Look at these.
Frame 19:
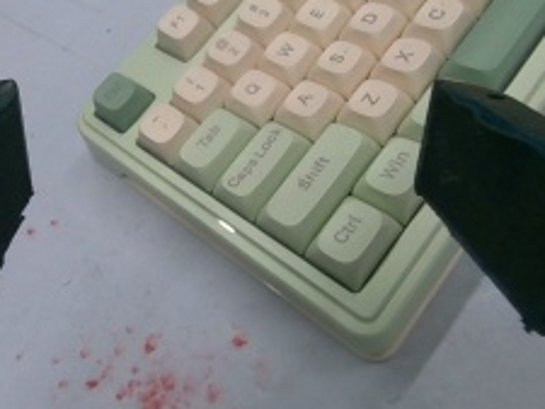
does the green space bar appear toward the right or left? Right.
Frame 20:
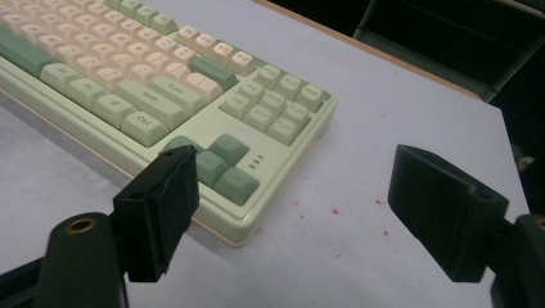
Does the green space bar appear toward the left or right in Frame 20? Left.
